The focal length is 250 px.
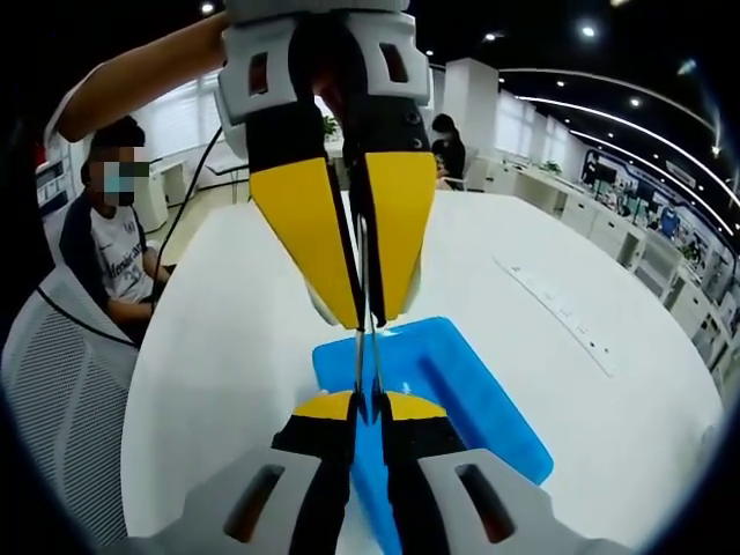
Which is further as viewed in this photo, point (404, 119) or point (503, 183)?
point (503, 183)

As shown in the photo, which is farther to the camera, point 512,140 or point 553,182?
point 512,140

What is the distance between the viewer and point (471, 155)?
2019 millimetres

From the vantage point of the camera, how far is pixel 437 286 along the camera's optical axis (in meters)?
0.338

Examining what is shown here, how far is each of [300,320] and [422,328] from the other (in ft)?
0.457

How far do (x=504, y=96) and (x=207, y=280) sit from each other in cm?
545.3

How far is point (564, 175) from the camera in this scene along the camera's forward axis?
4.093 metres

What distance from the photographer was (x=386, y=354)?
207 millimetres

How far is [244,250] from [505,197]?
980 millimetres

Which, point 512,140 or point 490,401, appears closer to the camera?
point 490,401

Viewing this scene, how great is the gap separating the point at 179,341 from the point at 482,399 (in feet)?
1.043

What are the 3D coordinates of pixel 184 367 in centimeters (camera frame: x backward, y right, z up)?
(-19.1, -19.9, -8.9)

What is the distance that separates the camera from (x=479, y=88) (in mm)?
2864

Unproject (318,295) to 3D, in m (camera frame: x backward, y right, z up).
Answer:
(-0.061, -0.014, -0.003)

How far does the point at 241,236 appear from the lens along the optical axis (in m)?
0.430

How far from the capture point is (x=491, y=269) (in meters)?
0.383

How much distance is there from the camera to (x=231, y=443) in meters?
0.143
